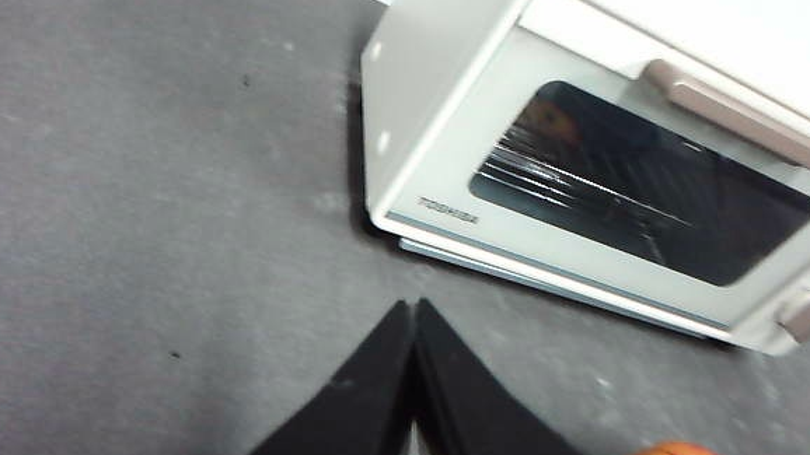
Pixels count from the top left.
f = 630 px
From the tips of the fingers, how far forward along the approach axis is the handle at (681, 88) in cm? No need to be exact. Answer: About 20 centimeters
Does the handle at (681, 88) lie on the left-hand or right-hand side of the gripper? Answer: Right
